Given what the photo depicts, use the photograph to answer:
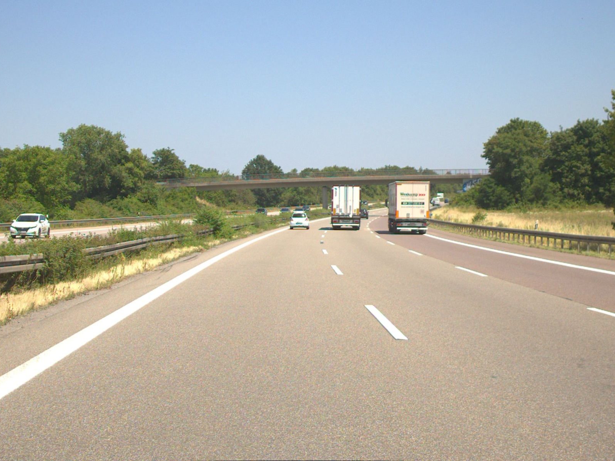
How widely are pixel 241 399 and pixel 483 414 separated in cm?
205

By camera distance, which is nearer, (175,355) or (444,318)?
(175,355)

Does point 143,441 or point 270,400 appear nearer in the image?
point 143,441

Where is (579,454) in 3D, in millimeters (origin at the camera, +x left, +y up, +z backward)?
(-1763, -1444, -8567)

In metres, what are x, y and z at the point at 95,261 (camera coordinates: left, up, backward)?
(4.96, -0.73, -30.70)

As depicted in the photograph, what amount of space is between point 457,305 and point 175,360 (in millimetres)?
9869

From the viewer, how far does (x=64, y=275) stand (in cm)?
2731

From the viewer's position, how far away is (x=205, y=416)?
9.98m

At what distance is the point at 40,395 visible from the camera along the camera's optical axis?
11129 millimetres

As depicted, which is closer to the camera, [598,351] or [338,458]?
[338,458]

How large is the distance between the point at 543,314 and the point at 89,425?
12.5 m

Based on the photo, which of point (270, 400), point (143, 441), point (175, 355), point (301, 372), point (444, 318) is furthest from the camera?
point (444, 318)

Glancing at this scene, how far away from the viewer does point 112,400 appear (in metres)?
10.8

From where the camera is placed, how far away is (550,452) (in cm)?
863

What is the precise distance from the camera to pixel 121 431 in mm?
9290

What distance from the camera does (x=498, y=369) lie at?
13.3m

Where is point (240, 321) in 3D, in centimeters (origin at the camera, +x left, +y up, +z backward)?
(97, -130, -1890)

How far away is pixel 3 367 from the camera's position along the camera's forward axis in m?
13.0

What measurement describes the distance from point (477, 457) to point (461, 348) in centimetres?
699

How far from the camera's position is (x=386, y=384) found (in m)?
12.0

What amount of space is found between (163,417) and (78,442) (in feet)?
3.84

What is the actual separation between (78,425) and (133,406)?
99cm

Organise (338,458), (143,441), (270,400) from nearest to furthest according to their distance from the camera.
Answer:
(338,458) < (143,441) < (270,400)
